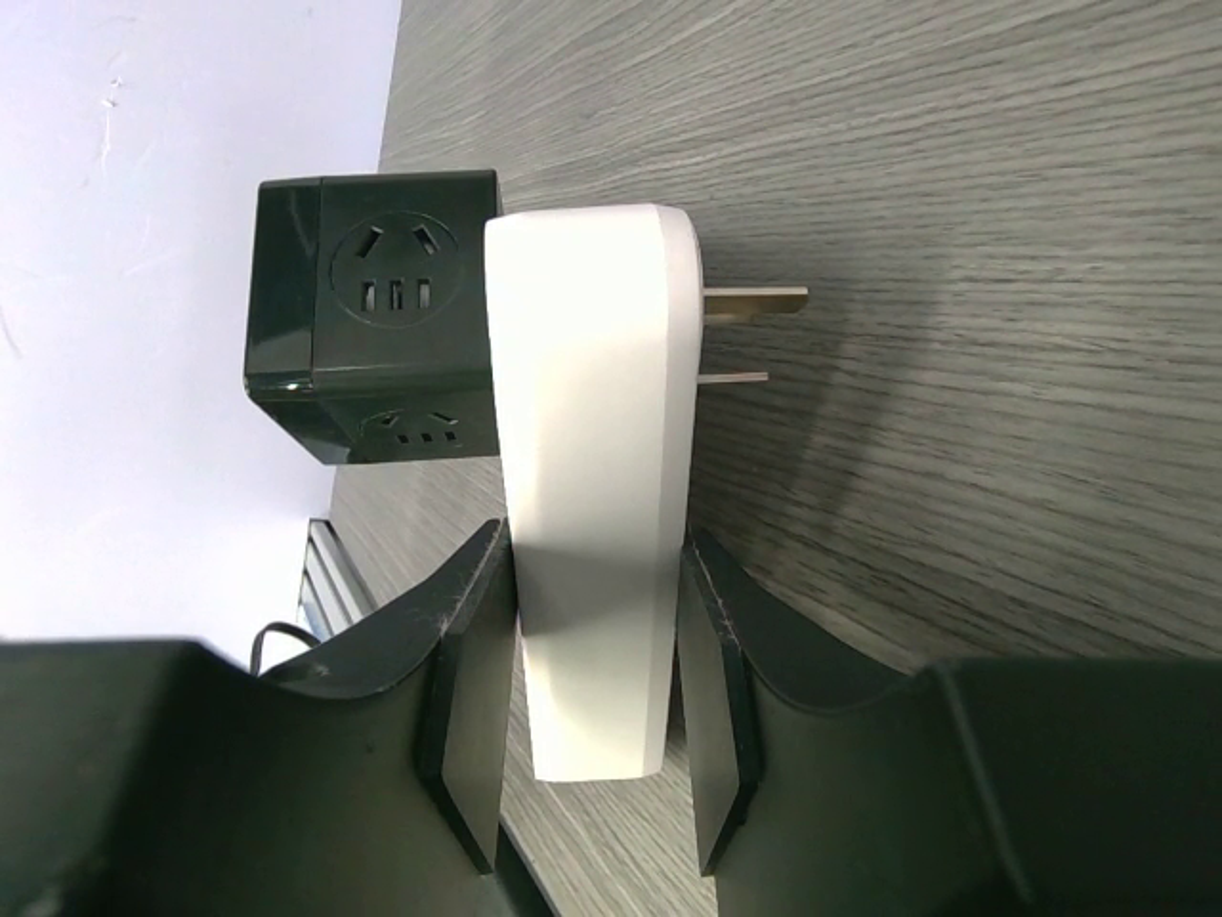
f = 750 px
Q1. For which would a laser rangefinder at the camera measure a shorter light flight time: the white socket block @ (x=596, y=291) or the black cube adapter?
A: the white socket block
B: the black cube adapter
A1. A

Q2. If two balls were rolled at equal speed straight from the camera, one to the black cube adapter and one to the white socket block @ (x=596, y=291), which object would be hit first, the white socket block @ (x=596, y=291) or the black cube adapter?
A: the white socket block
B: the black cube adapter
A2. A

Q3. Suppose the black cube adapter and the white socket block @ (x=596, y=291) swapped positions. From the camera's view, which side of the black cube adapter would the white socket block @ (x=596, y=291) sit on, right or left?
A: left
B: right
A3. A

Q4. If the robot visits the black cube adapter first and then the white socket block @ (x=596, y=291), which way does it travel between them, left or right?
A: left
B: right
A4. B

